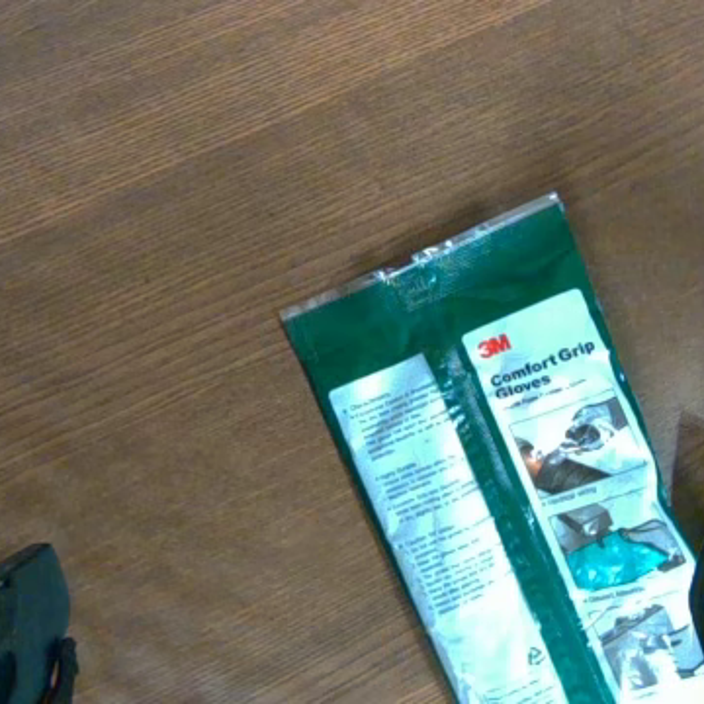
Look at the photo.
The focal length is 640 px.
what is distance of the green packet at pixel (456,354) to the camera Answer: About 30.3 cm
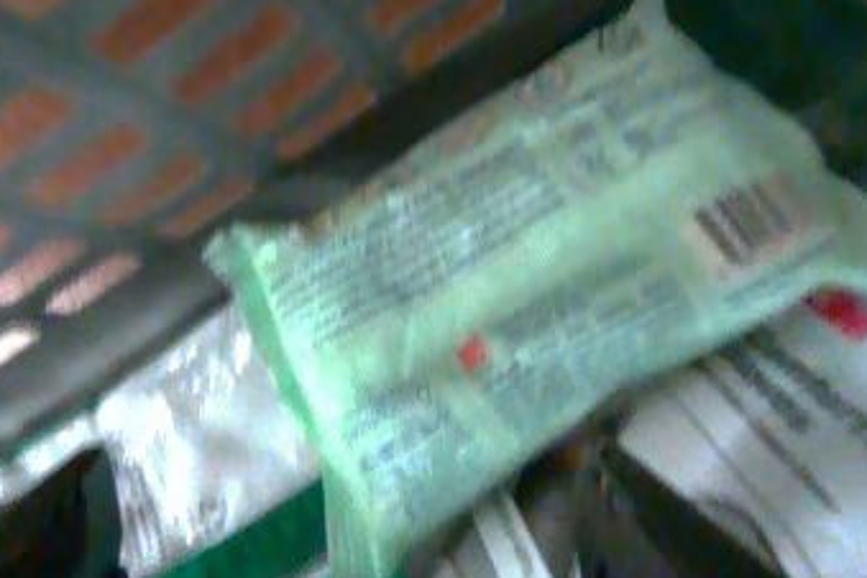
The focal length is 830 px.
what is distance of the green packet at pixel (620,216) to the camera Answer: About 16.3 cm
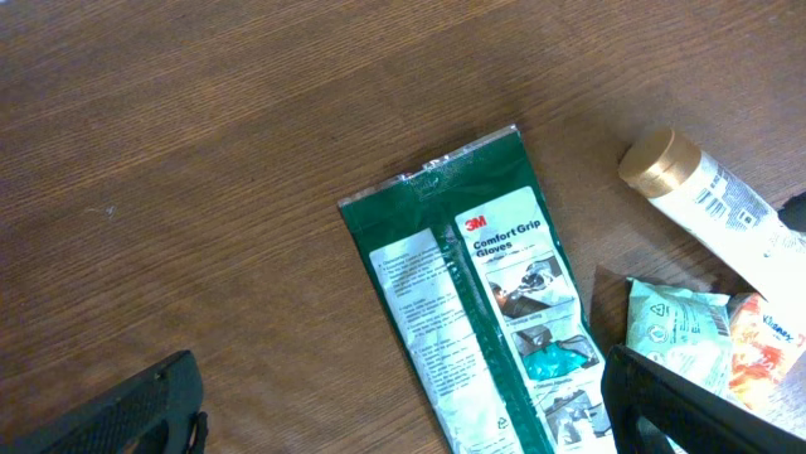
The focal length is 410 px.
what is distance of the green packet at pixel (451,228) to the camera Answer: About 30.3 cm
